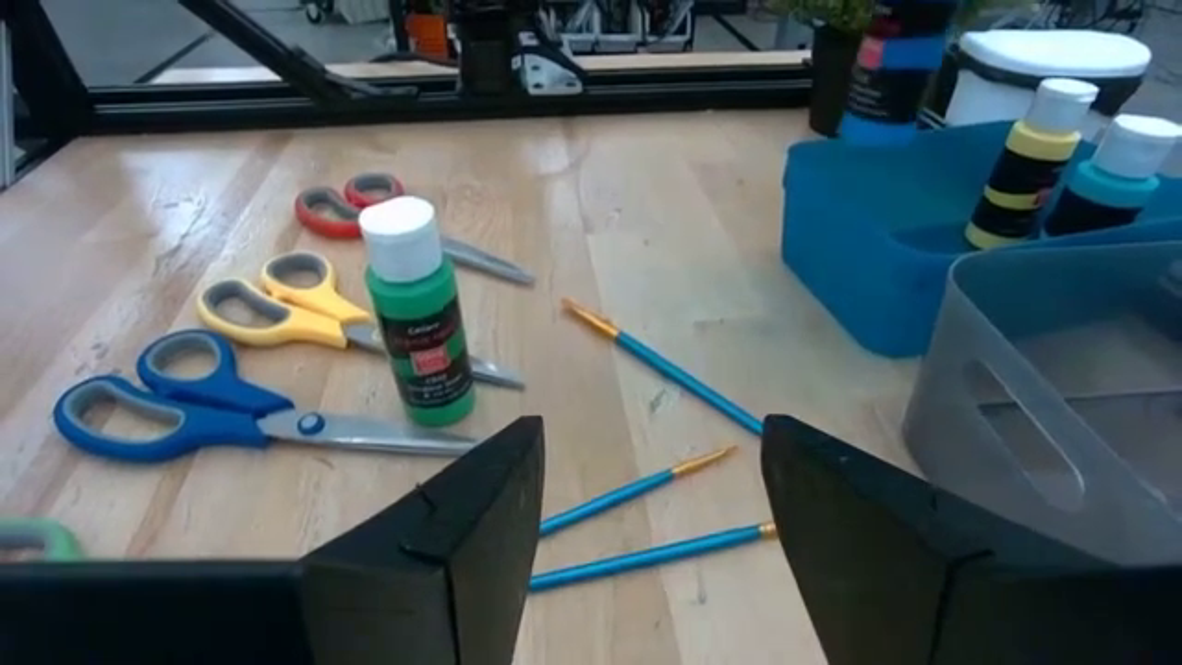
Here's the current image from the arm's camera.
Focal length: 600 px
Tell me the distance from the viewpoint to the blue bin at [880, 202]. Approximately 38.0 cm
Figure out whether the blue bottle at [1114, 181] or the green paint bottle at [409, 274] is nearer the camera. The green paint bottle
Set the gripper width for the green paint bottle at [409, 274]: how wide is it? Approximately 3.1 cm
